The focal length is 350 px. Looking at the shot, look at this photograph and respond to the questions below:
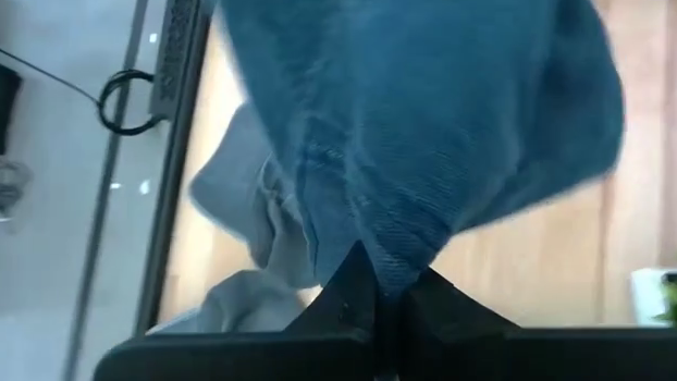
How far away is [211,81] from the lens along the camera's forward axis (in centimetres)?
48.6

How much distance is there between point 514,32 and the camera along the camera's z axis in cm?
10.4

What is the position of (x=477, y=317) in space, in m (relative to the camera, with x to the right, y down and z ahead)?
(0.024, 0.022, 0.061)

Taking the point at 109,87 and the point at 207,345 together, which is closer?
the point at 207,345

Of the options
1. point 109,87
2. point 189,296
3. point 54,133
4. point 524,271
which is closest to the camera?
point 524,271

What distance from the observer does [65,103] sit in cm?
177.4

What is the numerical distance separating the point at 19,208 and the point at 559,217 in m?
2.313

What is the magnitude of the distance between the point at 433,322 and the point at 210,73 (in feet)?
1.656

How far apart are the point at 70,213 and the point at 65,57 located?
32.82 inches

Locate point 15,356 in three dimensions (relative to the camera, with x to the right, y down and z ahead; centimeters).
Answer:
(-150.5, 77.4, 163.3)

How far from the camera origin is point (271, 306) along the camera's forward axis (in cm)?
39.8

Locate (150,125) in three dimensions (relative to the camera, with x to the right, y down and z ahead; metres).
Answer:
(-0.823, -0.284, 1.539)

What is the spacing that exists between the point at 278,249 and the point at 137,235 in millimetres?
1429

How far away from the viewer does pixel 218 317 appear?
37.2 cm

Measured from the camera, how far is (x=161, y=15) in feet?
5.493

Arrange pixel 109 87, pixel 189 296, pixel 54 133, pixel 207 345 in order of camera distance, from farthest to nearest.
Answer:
pixel 54 133 > pixel 109 87 > pixel 189 296 > pixel 207 345

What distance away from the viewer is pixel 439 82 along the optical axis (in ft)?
0.313

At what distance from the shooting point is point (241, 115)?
450 mm

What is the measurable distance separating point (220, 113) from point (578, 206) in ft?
1.420

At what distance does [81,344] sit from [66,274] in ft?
1.059

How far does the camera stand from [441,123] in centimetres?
9.1

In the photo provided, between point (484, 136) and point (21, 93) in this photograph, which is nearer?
point (484, 136)
